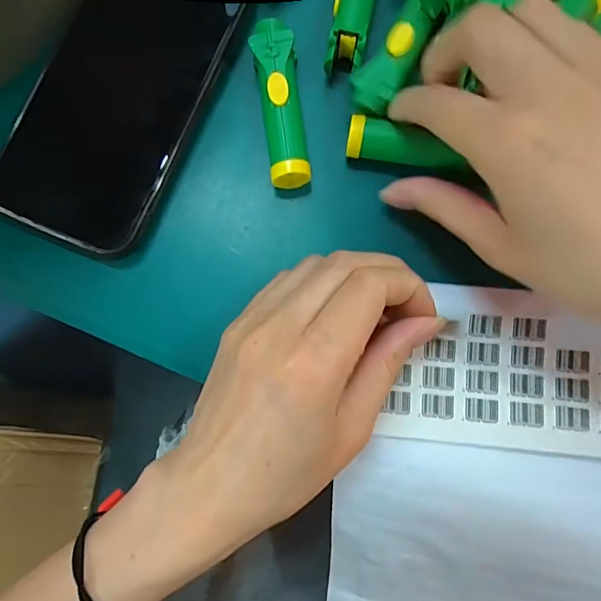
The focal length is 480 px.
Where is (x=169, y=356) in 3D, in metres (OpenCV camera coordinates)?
(-0.063, 0.027, 0.230)

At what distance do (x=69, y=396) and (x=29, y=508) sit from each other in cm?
65.8

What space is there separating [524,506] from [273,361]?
0.141 metres

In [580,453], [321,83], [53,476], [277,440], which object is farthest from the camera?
[53,476]

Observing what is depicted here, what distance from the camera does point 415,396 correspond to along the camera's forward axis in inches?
8.83

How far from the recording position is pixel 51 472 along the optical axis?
0.476 meters

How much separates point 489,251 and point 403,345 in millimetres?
52

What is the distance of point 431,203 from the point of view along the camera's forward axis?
0.209 m

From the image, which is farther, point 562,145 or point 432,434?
point 432,434

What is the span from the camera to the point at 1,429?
47.5cm

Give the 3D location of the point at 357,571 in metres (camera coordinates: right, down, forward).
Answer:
(0.031, 0.146, 0.257)

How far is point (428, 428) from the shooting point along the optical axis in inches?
8.68

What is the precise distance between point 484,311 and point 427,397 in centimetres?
4.9

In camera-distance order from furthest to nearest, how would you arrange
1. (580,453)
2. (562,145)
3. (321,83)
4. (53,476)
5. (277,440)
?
(53,476), (321,83), (580,453), (277,440), (562,145)

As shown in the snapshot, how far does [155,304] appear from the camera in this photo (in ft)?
0.778

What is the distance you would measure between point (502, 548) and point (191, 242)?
0.210 metres

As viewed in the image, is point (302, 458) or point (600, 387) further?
point (600, 387)

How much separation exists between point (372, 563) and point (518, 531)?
0.077 meters

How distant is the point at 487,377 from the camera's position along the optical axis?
0.225 m

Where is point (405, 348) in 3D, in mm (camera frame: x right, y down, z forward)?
(45, 20, 206)

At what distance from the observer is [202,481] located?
190mm

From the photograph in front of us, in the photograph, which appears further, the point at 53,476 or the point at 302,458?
the point at 53,476

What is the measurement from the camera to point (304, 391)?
168mm
